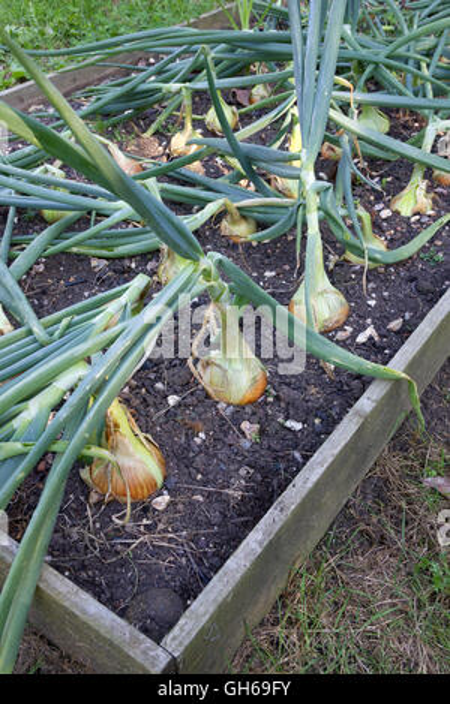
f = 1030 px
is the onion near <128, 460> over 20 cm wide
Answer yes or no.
No
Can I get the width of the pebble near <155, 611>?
5.8 cm
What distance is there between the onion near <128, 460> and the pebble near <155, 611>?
15.9 cm
